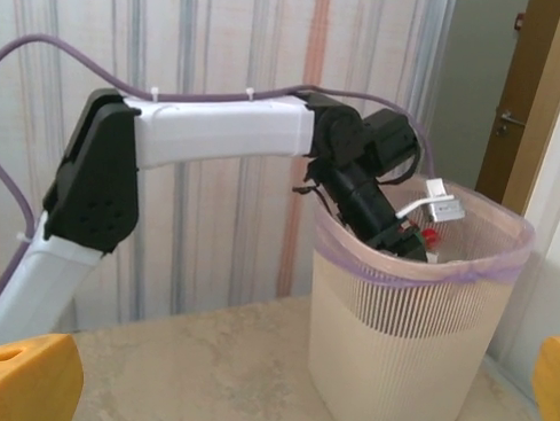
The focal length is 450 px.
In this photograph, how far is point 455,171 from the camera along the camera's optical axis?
2.439 meters

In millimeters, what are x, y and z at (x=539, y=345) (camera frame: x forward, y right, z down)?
(782, 462, 240)

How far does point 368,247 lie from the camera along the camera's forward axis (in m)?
0.487

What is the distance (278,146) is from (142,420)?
1.377 feet

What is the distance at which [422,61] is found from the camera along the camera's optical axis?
863mm

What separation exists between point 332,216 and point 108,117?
0.294 meters

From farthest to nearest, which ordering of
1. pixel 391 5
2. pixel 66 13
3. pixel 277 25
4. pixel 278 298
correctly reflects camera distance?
pixel 278 298 > pixel 391 5 > pixel 277 25 > pixel 66 13

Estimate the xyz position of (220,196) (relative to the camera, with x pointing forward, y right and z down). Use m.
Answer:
(0.835, -0.108, -0.026)

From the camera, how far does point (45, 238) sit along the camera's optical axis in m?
0.395

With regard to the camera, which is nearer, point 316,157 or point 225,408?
point 316,157

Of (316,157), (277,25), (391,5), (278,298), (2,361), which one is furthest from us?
(278,298)

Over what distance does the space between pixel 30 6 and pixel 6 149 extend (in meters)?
0.205

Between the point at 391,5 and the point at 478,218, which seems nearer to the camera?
the point at 478,218

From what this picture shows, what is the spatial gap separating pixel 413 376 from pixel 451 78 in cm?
226.0

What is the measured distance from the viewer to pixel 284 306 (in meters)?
0.876

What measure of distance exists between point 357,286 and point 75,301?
536 millimetres

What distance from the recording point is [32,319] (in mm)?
424

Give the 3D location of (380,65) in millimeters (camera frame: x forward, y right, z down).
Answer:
(846, 194, -277)

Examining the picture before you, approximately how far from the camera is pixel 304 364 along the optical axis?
2.430 ft

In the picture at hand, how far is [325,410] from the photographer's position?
0.660 m

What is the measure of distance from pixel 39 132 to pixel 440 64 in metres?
0.717

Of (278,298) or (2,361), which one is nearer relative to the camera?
(2,361)

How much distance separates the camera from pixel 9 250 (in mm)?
734
